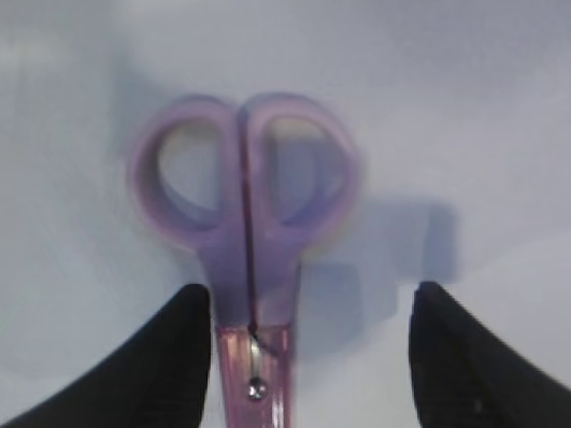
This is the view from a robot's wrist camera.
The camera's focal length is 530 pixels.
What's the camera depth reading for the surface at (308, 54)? around 11.4 cm
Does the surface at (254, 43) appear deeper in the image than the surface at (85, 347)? no
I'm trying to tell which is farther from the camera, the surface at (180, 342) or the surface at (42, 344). the surface at (42, 344)
